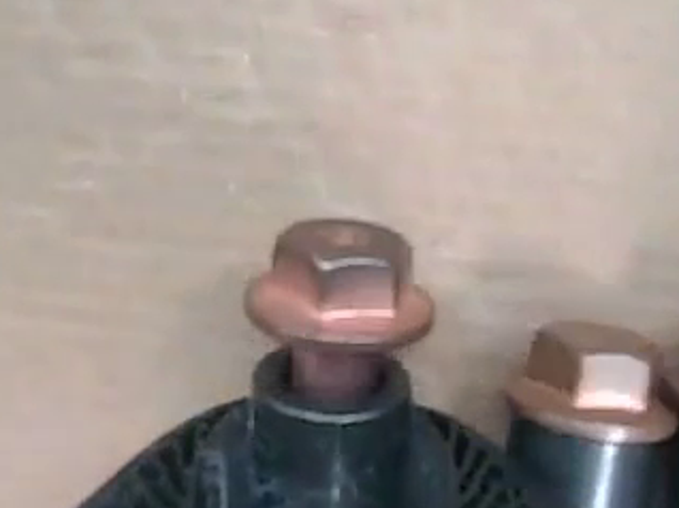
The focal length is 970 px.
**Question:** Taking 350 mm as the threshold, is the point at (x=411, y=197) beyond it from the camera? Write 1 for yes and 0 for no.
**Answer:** 0

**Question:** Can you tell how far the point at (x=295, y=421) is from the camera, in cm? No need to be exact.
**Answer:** I'd say 11 cm.

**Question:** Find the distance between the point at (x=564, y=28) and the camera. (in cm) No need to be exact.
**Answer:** The depth is 13 cm.

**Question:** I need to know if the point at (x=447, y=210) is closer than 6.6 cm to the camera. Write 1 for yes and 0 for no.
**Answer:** 0

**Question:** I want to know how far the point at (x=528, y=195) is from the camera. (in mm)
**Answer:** Its depth is about 137 mm.

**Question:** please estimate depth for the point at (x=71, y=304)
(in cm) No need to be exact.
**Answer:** Maybe 15 cm.

